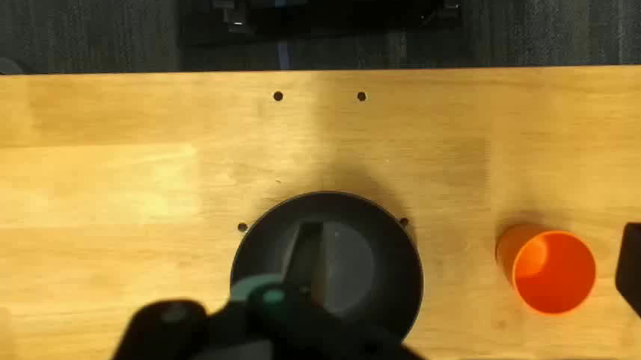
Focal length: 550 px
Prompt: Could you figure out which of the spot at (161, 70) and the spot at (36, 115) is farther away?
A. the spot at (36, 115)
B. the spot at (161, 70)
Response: B

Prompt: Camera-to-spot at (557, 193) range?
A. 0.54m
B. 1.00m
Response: A

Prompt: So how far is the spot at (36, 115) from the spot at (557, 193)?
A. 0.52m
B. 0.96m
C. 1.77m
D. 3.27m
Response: A

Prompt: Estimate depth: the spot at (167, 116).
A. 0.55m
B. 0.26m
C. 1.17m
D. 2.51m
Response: A

